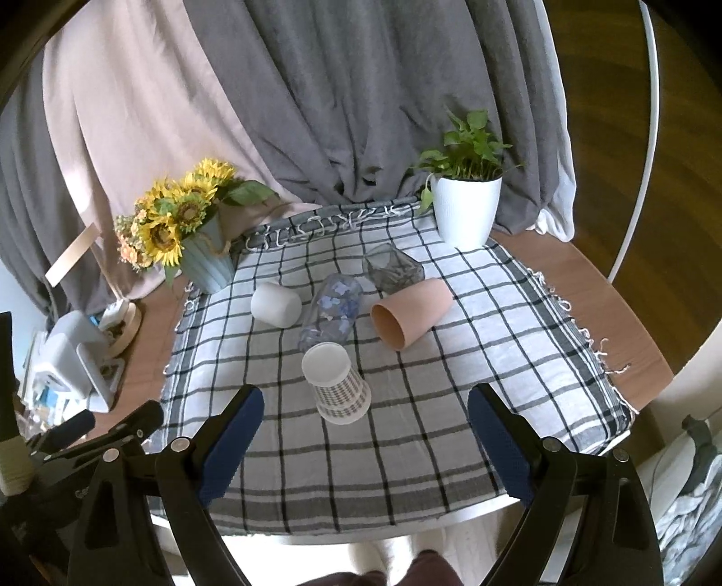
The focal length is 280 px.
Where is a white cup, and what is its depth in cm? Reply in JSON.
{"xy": [276, 304], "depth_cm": 42.2}
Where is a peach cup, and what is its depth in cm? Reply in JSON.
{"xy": [411, 311], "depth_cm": 35.9}
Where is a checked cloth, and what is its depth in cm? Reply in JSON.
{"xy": [429, 428], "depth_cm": 30.8}
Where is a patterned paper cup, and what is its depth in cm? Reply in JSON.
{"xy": [336, 383], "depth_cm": 27.8}
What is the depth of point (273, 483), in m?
0.279
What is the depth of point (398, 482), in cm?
26.7
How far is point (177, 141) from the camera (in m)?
0.436
